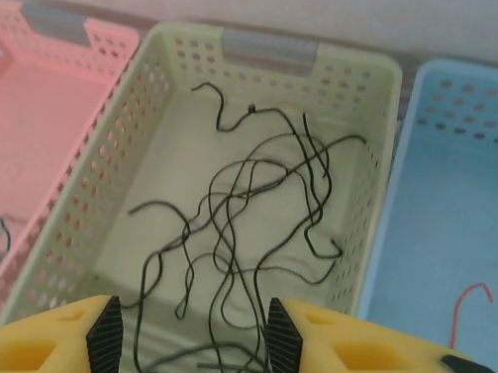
Prompt: In terms of horizontal position, does the blue basket located at (461,115) sit left of the gripper?
[1] No
[2] Yes
Response: 1

Prompt: The blue basket located at (461,115) is the goal: which vertical direction on screen gets the pale green basket located at (88,223) there?
[1] up
[2] down
Response: 1

Prompt: When the pale green basket located at (88,223) is moved to the blue basket located at (461,115), does it go right or left in the photo?
[1] right
[2] left
Response: 1

